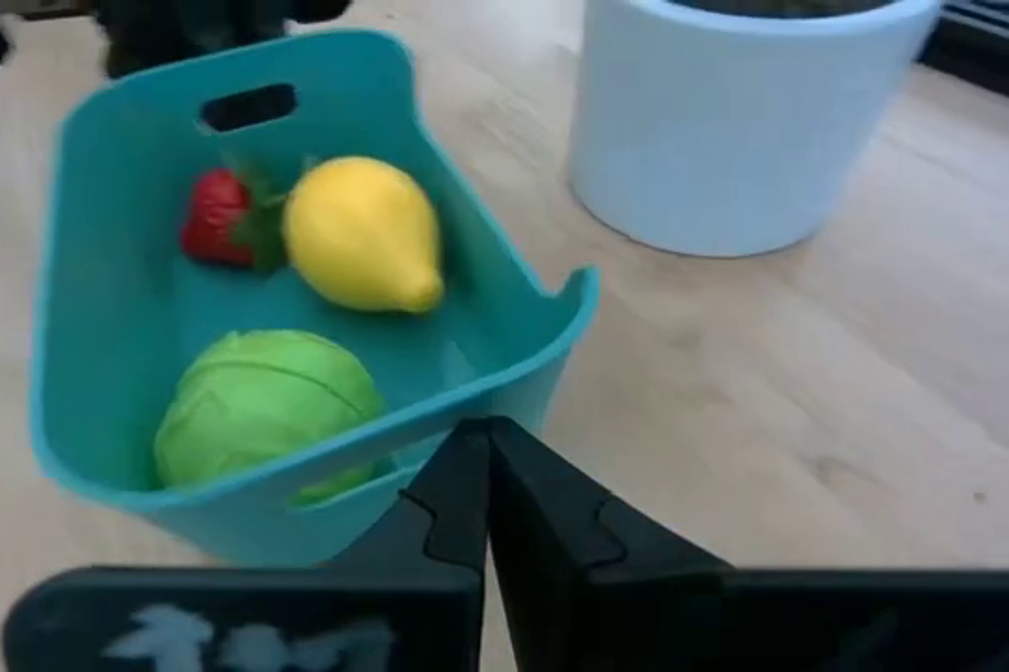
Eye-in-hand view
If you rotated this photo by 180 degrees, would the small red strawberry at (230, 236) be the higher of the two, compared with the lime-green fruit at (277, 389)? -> no
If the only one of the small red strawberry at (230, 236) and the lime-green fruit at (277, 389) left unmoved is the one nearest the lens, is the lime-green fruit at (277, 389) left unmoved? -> yes
